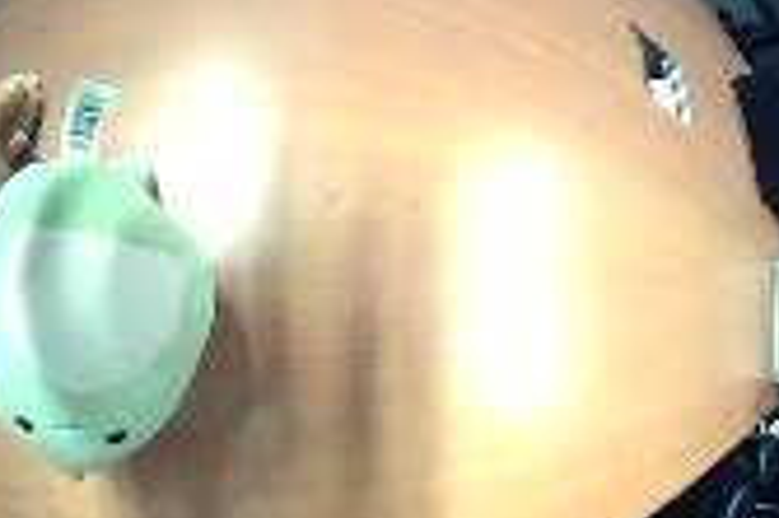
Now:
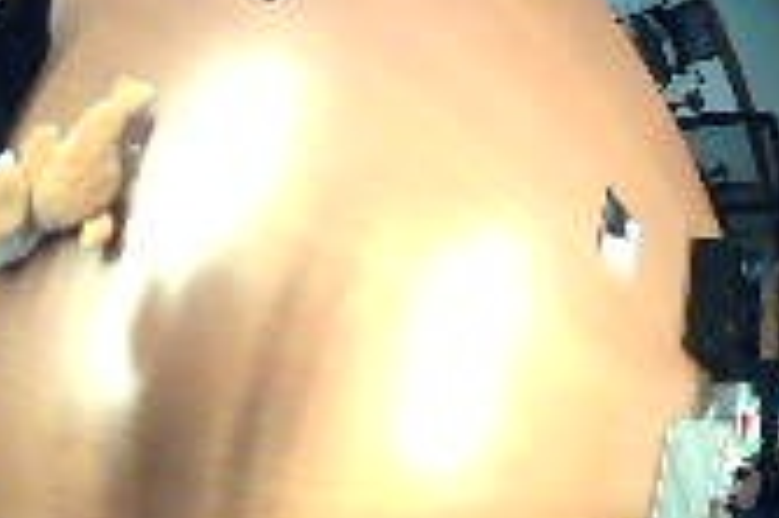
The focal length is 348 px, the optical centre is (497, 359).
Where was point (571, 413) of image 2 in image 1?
[680, 291]
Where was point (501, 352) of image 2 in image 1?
[586, 229]
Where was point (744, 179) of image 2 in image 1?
[745, 19]
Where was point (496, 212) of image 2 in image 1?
[521, 58]
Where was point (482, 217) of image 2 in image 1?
[506, 65]
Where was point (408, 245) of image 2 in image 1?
[421, 113]
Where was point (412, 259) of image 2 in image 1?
[434, 129]
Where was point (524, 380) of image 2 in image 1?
[622, 260]
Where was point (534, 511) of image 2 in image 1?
[668, 421]
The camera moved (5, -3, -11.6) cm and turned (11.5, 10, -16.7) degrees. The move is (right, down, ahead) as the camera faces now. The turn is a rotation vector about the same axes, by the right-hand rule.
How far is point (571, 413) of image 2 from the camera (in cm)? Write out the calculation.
Match in image 1: (680, 291)
Lens distortion: too large to triangulate
Depth by eye ≈ 62.6 cm
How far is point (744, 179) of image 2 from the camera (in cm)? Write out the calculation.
Match in image 1: (745, 19)
Lens distortion: too large to triangulate
Depth by eye ≈ 248.8 cm
